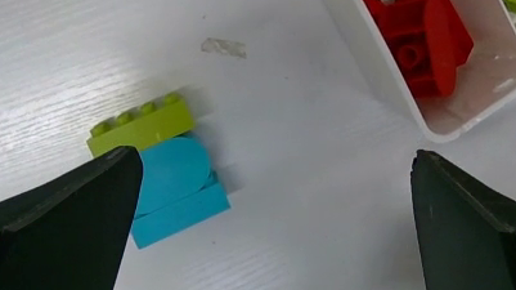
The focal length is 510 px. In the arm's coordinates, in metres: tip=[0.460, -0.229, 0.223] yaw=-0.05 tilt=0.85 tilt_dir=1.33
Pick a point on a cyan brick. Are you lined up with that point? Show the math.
Cyan brick: pixel (175, 190)
Going straight down, the gripper lands at: (216, 112)
Gap right in the image: about -0.028 m
Gap up in the image: about -0.046 m
Image right, in the arm's axes = (cos(yaw), sin(yaw)) = (cos(-0.05), sin(-0.05)) = (0.999, -0.050)
Image up, in the arm's axes = (-sin(yaw), cos(yaw)) = (0.050, 0.999)
Move = gap right * image right + gap up * image up = -0.028 * (0.999, -0.050) + (-0.046) * (0.050, 0.999) = (-0.030, -0.045) m
Target = tip + move = (0.460, -0.229) + (-0.030, -0.045) = (0.430, -0.274) m
Distance to move = sqrt((-0.030)^2 + (-0.045)^2) = 0.054 m
Lined up (within 0.02 m)? 0.054 >= 0.02, so no
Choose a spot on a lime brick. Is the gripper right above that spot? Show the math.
Lime brick: pixel (140, 123)
Going straight down, the gripper lands at: (216, 112)
Gap right in the image: about -0.049 m
Gap up in the image: about -0.004 m
Image right, in the arm's axes = (cos(yaw), sin(yaw)) = (cos(-0.05), sin(-0.05)) = (0.999, -0.050)
Image up, in the arm's axes = (-sin(yaw), cos(yaw)) = (0.050, 0.999)
Move = gap right * image right + gap up * image up = -0.049 * (0.999, -0.050) + (-0.004) * (0.050, 0.999) = (-0.049, -0.002) m
Target = tip + move = (0.460, -0.229) + (-0.049, -0.002) = (0.411, -0.231) m
Distance to move = sqrt((-0.049)^2 + (-0.002)^2) = 0.049 m
Lined up (within 0.02 m)? 0.049 >= 0.02, so no
